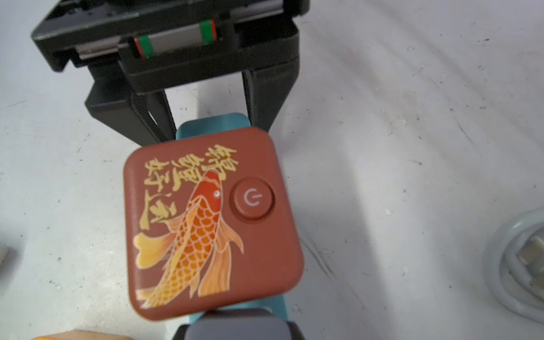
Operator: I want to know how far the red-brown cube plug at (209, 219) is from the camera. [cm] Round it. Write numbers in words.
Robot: Nine centimetres.
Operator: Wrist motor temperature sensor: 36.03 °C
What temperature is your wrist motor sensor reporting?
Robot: 36.03 °C
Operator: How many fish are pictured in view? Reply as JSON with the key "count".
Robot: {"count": 1}
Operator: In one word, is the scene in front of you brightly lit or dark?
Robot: Bright
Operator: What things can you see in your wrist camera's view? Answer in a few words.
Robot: Black gripper, reddish-brown decorated square object, coiled white cable, pale scratched surface
